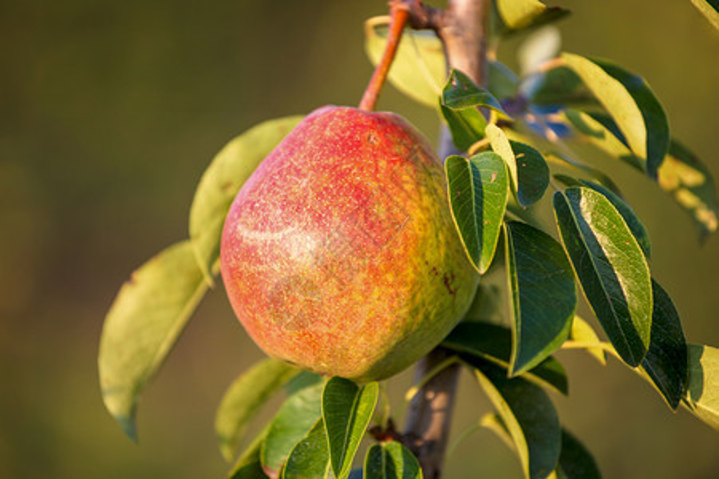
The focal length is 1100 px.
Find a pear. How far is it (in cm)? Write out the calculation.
Position in the image: (345, 246)
Edge pixels: (342, 109), (355, 380)
Size in the image = √((355 − 342)² + (380 − 109)²) = 271 px
True size ≈ 7.3 cm
Depth = focal length × true size ÷ size in the image = 1100 × 7.3 ÷ 271 = 29.6 cm
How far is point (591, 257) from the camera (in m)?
0.28
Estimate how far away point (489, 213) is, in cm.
27.7
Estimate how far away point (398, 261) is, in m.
0.29
